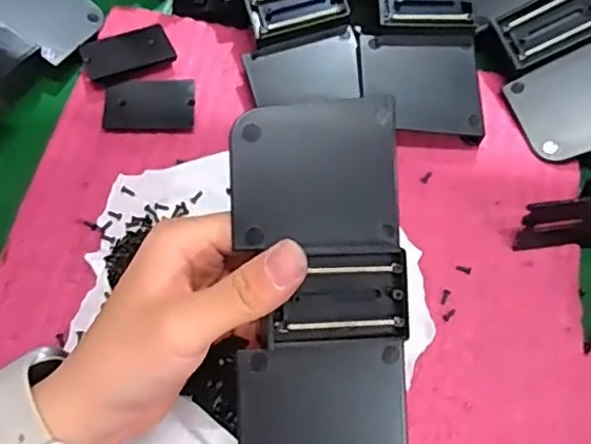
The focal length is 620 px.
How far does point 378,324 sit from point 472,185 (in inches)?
5.94

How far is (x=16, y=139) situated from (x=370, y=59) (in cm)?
22.3

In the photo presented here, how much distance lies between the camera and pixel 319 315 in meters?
0.254

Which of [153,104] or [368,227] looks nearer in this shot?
[368,227]

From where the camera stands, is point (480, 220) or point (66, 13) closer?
point (480, 220)

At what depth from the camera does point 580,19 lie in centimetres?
38.3

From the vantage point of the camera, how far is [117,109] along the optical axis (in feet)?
1.240

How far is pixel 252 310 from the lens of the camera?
0.229 meters

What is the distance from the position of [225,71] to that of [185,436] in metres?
0.227

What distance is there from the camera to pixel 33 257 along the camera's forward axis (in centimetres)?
33.8

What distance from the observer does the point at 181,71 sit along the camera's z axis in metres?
0.396

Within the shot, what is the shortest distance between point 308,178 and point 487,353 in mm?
149

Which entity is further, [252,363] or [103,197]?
[103,197]

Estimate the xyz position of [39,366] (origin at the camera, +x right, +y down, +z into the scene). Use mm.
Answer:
(-109, 61, 259)

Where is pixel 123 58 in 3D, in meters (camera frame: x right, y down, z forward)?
(-0.109, -0.103, 0.388)

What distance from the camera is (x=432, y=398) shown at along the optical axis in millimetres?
320

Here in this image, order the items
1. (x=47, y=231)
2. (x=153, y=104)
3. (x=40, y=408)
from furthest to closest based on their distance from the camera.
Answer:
(x=153, y=104)
(x=47, y=231)
(x=40, y=408)

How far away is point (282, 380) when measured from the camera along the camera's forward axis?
25.6cm

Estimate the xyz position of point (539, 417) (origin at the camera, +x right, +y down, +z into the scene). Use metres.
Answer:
(0.123, 0.099, 0.319)

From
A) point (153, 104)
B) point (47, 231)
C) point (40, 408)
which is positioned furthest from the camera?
point (153, 104)

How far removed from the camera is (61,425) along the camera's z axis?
0.787ft

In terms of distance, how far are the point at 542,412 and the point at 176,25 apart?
1.045ft

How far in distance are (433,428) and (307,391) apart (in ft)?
0.298
